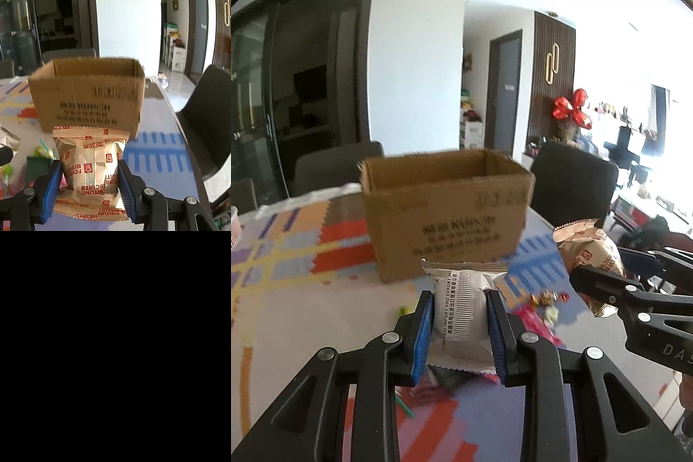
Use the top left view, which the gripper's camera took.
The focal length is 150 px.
Prompt: Could you estimate how far the patterned table at (158, 154) is from the camera?
Response: 30.4 centimeters

Prompt: Could you estimate how far the gold biscuit packet at (91, 169) is from the camera?
Response: 9.2 centimeters

Prompt: Could you estimate how far the dark green packet at (36, 169) is from the camera?
Response: 23.3 centimeters

Prompt: Could you estimate how far the dark chair at (215, 121) is from the camera?
Response: 58.0 centimeters

